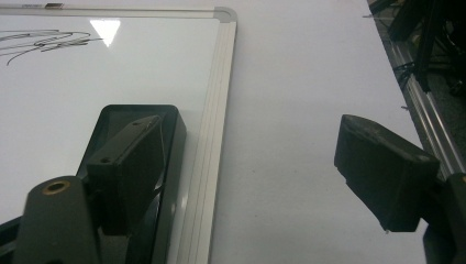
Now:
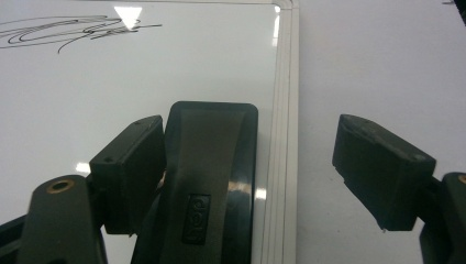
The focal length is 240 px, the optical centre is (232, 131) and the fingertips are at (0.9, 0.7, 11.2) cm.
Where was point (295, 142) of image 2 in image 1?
[219, 139]
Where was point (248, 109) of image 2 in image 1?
[169, 109]
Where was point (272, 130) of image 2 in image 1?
[200, 129]
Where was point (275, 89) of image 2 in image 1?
[207, 93]
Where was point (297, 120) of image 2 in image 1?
[223, 120]
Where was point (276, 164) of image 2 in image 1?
[201, 161]
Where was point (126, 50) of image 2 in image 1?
[75, 61]
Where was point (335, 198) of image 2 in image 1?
[256, 187]
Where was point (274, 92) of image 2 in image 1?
[206, 96]
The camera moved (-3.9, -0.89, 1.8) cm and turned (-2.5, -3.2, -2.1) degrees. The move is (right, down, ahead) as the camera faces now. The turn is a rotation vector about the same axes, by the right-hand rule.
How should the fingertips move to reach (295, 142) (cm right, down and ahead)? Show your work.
Same point in image 1: (219, 139)
Lens distortion: small
Corrected for the turn = (219, 139) rotated by (2.5, 3.2, 2.1) degrees = (232, 128)
Shift in x = 232 − 295 = -63 px
Pixels from centre = 232 − 232 = 0 px
Depth = (focal length × move right − pixels from centre × move ahead) / shift = (240 × (-3.9) − 0 × 1.8) / (-63) = (-936 − 0) / (-63) = -936 / (-63) = 14.9 cm
Right of the camera = (x − centre x) × depth / focal length = (295 − 232) × 14.9 / 240 = 3.9 cm
Down from the camera = (y − centre y) × depth / focal length = (142 − 131) × 14.9 / 240 = 0.7 cm
From the fingertips = (right, down, depth) − fingertips = (3.9, 0.7, 14.9) − (0.9, 0.7, 11.2) = (3.0, 0.0, 3.7) cm
If I closed now, would that point be between the fingertips? no
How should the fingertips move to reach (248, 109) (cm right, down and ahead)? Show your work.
Same point in image 1: (169, 109)
Lens distortion: small
Corrected for the turn = (169, 109) rotated by (2.5, 3.2, 2.1) degrees = (184, 97)
Shift in x = 184 − 248 = -64 px
Pixels from centre = 184 − 232 = -48 px
Depth = (focal length × move right − pixels from centre × move ahead) / shift = (240 × (-3.9) − (-48) × 1.8) / (-64) = (-936 − (-86.4)) / (-64) = -849.6 / (-64) = 13.3 cm
Right of the camera = (x − centre x) × depth / focal length = (248 − 232) × 13.3 / 240 = 0.9 cm
Down from the camera = (y − centre y) × depth / focal length = (109 − 131) × 13.3 / 240 = -1.2 cm
From the fingertips = (right, down, depth) − fingertips = (0.9, -1.2, 13.3) − (0.9, 0.7, 11.2) = (0.0, -1.9, 2.1) cm
If I closed now, would that point be between the fingertips? no
